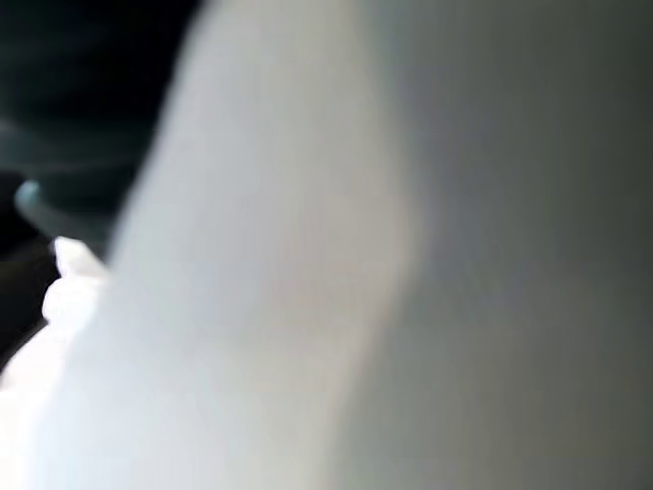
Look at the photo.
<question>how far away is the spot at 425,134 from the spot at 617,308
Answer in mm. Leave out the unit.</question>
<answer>73</answer>
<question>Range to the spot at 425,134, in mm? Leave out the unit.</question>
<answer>89</answer>
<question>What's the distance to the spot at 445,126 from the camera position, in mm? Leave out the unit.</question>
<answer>88</answer>
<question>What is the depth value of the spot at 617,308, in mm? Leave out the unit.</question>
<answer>85</answer>
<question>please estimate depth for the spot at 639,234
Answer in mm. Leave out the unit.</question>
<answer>85</answer>
